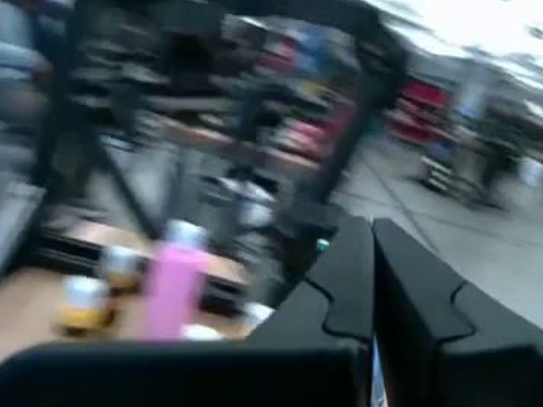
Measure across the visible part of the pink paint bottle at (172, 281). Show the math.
Actual span ~ 5.3 cm
Edge pixels: (151, 277), (202, 287)
Apparent span = sqrt((202 - 151)**2 + (287 - 277)**2) = 52 px
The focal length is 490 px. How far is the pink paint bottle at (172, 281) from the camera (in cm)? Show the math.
Depth = focal length * actual span / apparent span = 490 * 5.3 / 52 = 49.9 cm
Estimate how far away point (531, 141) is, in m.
5.168
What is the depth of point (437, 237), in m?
4.393
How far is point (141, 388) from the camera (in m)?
0.033
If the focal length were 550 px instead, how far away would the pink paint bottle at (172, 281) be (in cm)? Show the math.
Depth = focal length * actual span / apparent span = 550 * 5.3 / 52 = 56.1 cm
